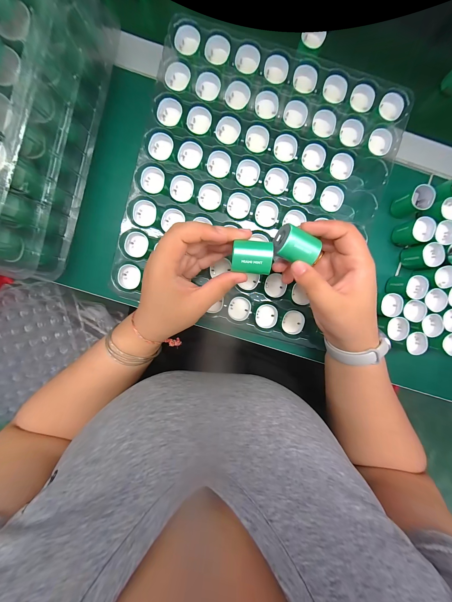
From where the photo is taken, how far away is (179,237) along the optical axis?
6.75 inches

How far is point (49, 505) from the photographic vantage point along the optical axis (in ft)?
0.48

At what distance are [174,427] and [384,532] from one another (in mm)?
165

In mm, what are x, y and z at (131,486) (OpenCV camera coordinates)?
(-66, 130, 153)

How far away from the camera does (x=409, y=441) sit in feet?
0.84

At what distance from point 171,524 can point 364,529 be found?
0.427 feet

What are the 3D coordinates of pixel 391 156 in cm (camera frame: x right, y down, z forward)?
(20.2, -17.7, 26.8)

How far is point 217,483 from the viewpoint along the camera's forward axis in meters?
0.15

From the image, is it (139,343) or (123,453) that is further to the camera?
(139,343)

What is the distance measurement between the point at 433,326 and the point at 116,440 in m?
0.39

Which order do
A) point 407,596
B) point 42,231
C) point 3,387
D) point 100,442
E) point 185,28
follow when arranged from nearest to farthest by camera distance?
point 407,596
point 100,442
point 42,231
point 185,28
point 3,387

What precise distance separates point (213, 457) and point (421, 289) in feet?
1.04

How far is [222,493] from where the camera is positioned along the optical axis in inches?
5.90

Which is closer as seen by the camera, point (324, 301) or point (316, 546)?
point (316, 546)

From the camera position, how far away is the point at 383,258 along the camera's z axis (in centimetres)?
32.0

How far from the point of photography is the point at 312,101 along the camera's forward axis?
0.876 ft

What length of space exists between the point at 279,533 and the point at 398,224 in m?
0.36

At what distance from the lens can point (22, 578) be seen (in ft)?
0.37

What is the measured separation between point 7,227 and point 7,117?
0.320 feet

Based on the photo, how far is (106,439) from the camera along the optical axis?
18.0 centimetres

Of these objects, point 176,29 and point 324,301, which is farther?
point 176,29

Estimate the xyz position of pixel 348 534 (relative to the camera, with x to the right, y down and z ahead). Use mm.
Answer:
(81, 154, 145)

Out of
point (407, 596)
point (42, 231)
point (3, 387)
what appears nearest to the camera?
point (407, 596)
